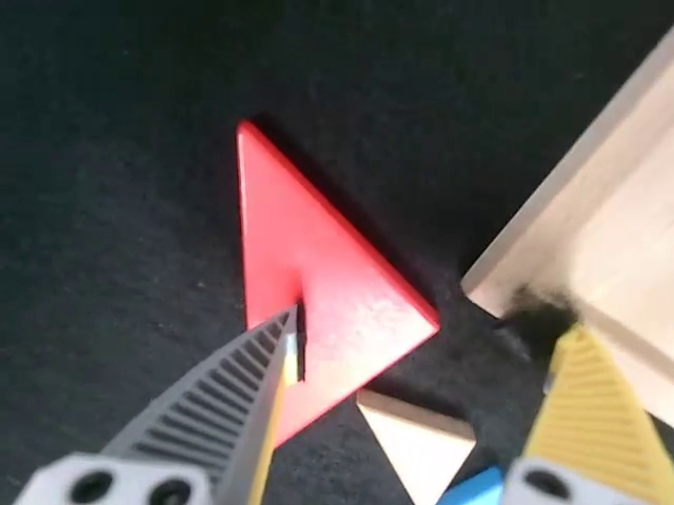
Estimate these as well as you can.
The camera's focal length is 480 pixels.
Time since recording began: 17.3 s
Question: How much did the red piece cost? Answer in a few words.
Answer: Can't tell from the photo.

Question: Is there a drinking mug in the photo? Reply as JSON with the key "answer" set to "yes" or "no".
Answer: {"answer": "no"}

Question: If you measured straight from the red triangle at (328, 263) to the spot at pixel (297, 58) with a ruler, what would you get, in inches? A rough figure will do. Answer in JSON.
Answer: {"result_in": 2}

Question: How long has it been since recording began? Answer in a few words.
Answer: 17.3 s

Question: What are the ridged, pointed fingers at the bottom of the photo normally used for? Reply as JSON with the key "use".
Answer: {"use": "gripping and picking up objects"}

